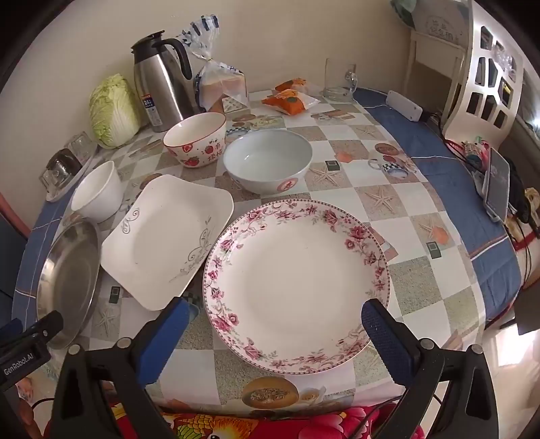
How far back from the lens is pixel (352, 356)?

Around 14.2 centimeters.

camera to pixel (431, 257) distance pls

Around 21.0 centimeters.

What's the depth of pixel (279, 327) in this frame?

Around 18.6 centimeters.

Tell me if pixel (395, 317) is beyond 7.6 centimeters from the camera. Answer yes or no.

Yes.

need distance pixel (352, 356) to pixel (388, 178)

Around 26.6 centimeters.

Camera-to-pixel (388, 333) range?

Around 7.3 centimeters.

